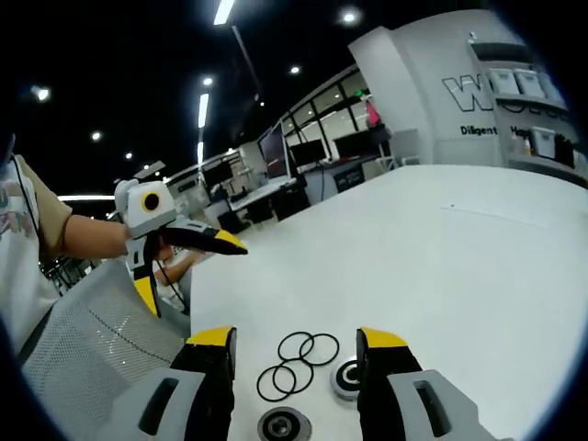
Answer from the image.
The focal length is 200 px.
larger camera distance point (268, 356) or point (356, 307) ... point (356, 307)
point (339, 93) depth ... 272.6 cm
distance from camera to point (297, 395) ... 13.4 cm
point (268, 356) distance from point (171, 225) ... 21.3 cm
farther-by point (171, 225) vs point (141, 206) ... 4.3 cm
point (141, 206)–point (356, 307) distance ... 29.9 cm
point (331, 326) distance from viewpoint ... 20.4 cm
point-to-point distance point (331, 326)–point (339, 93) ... 366.8 cm
